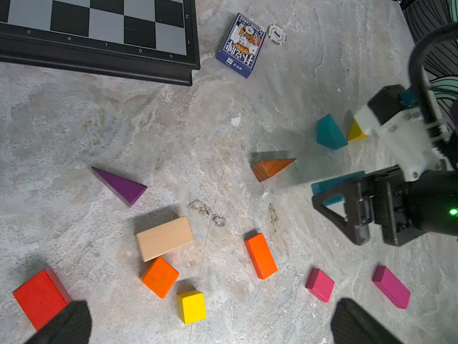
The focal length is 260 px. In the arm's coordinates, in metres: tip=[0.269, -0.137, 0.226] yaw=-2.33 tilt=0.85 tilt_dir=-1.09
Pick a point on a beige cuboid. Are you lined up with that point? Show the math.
Beige cuboid: pixel (164, 237)
Where the gripper would land if lowered straight down: (147, 275)
Offset right in the image ≈ 0.016 m
Offset up in the image ≈ 0.036 m
Image right, in the arm's axes = (cos(yaw), sin(yaw)) = (cos(-2.33), sin(-2.33)) = (-0.688, -0.725)
Image up, in the arm's axes = (-sin(yaw), cos(yaw)) = (0.725, -0.688)
Move = offset right · image right + offset up · image up = 0.016 · (-0.688, -0.725) + 0.036 · (0.725, -0.688) = (0.015, -0.036) m
Goal = tip + move = (0.269, -0.137) + (0.015, -0.036) = (0.284, -0.173) m
Distance to move = √(0.015² + (-0.036)²) = 0.039 m
Lined up (within 0.02 m)? 0.039 ≥ 0.02, so no
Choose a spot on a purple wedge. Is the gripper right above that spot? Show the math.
Purple wedge: pixel (121, 185)
Where the gripper would land if lowered straight down: (147, 275)
Offset right in the image ≈ -0.034 m
Offset up in the image ≈ 0.086 m
Image right, in the arm's axes = (cos(yaw), sin(yaw)) = (cos(-2.33), sin(-2.33)) = (-0.688, -0.725)
Image up, in the arm's axes = (-sin(yaw), cos(yaw)) = (0.725, -0.688)
Move = offset right · image right + offset up · image up = -0.034 · (-0.688, -0.725) + 0.086 · (0.725, -0.688) = (0.086, -0.035) m
Goal = tip + move = (0.269, -0.137) + (0.086, -0.035) = (0.355, -0.172) m
Distance to move = √(0.086² + (-0.035)²) = 0.093 m
Lined up (within 0.02 m)? 0.093 ≥ 0.02, so no
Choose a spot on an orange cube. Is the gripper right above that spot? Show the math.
Orange cube: pixel (159, 277)
Where the gripper would land if lowered straight down: (147, 275)
Offset right in the image ≈ 0.013 m
Offset up in the image ≈ -0.002 m
Image right, in the arm's axes = (cos(yaw), sin(yaw)) = (cos(-2.33), sin(-2.33)) = (-0.688, -0.725)
Image up, in the arm's axes = (-sin(yaw), cos(yaw)) = (0.725, -0.688)
Move = offset right · image right + offset up · image up = 0.013 · (-0.688, -0.725) + (-0.002) · (0.725, -0.688) = (-0.010, -0.008) m
Goal = tip + move = (0.269, -0.137) + (-0.010, -0.008) = (0.259, -0.145) m
Distance to move = √((-0.010)² + (-0.008)²) = 0.013 m
Lined up (within 0.02 m)? 0.013 < 0.02, so yes
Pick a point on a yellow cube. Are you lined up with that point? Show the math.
Yellow cube: pixel (192, 306)
Where the gripper would land if lowered straight down: (147, 275)
Offset right in the image ≈ 0.050 m
Offset up in the image ≈ -0.030 m
Image right, in the arm's axes = (cos(yaw), sin(yaw)) = (cos(-2.33), sin(-2.33)) = (-0.688, -0.725)
Image up, in the arm's axes = (-sin(yaw), cos(yaw)) = (0.725, -0.688)
Move = offset right · image right + offset up · image up = 0.050 · (-0.688, -0.725) + (-0.030) · (0.725, -0.688) = (-0.056, -0.016) m
Goal = tip + move = (0.269, -0.137) + (-0.056, -0.016) = (0.213, -0.153) m
Distance to move = √((-0.056)² + (-0.016)²) = 0.058 m
Lined up (within 0.02 m)? 0.058 ≥ 0.02, so no
